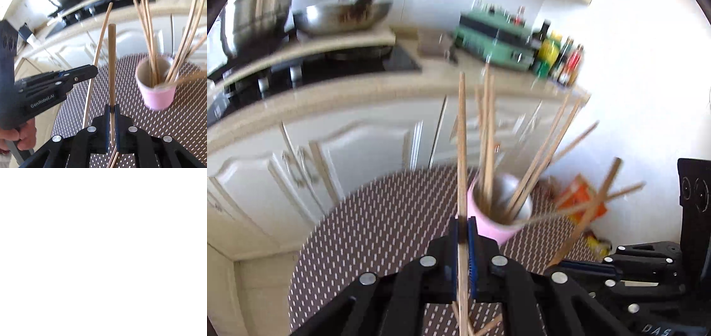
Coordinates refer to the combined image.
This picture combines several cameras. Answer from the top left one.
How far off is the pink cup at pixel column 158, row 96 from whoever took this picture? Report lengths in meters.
0.18m
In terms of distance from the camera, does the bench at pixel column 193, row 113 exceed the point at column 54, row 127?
No
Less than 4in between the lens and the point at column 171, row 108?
No
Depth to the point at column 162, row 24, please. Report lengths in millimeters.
374mm
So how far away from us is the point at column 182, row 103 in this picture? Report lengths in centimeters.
22cm
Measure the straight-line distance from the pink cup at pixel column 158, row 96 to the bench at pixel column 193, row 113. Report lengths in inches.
5in
